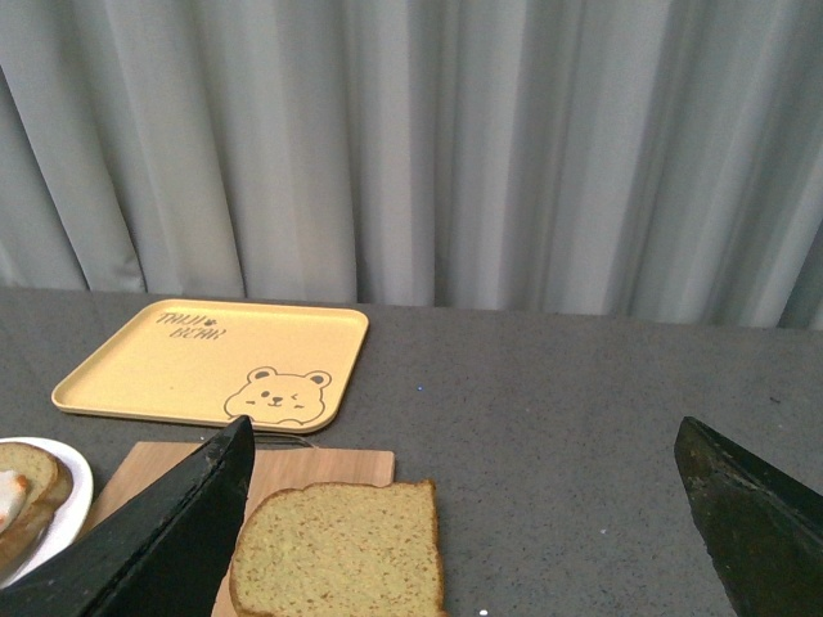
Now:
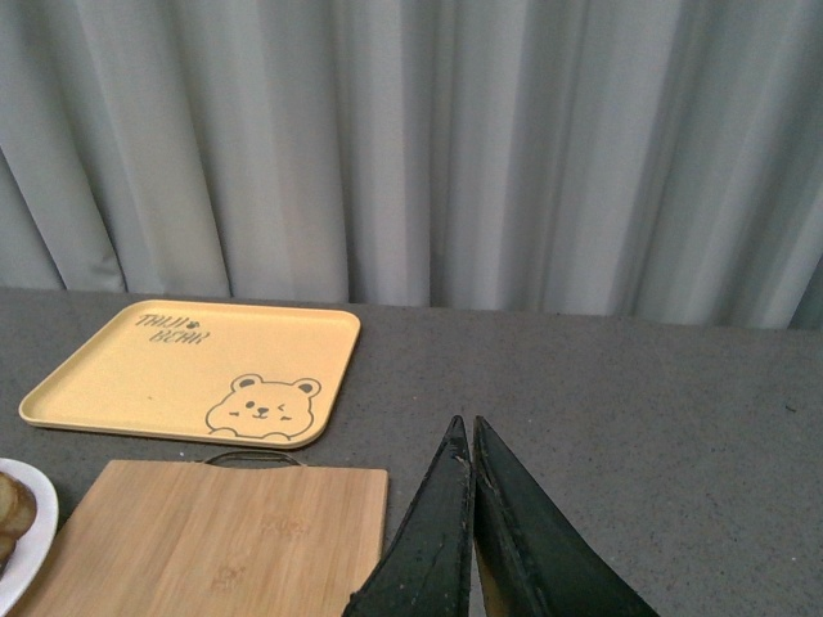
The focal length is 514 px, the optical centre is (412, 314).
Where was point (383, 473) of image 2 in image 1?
[390, 454]
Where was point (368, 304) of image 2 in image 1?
[375, 303]
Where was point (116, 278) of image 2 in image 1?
[137, 279]
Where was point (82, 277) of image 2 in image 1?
[105, 278]
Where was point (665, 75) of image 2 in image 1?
[654, 87]
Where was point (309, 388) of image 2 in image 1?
[320, 380]
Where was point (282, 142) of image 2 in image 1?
[296, 150]
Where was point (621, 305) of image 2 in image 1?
[617, 305]
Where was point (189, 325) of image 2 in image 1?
[207, 323]
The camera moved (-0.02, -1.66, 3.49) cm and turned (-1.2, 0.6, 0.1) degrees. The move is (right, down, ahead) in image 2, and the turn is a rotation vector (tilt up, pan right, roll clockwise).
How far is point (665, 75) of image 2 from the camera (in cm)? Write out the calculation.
Same point in image 1: (654, 87)
Lens distortion: small
With the camera's turn undone = (654, 87) rotated by (1.2, -0.6, -0.1) degrees = (649, 75)
Parallax in x = 649 - 665 = -16 px
Pixels from centre = 649 - 412 = 237 px
Depth = (focal length * move right - pixels from centre * move ahead) / parallax = (514 * (-0.02) - 237 * 3.49) / (-16) = (-10.28 - 827.13) / (-16) = -837.41 / (-16) = 52.3 cm
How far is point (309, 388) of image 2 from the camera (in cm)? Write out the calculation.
Same point in image 1: (320, 380)
Lens distortion: small
With the camera's turn undone = (320, 380) rotated by (1.2, -0.6, -0.1) degrees = (315, 369)
Parallax in y = 369 - 388 = -19 px
Pixels from centre = 369 - 314 = 55 px
Depth = (focal length * move down - pixels from centre * move ahead) / parallax = (514 * (-1.66) - 55 * 3.49) / (-19) = (-853.24 - 191.95) / (-19) = -1045.19 / (-19) = 55.0 cm
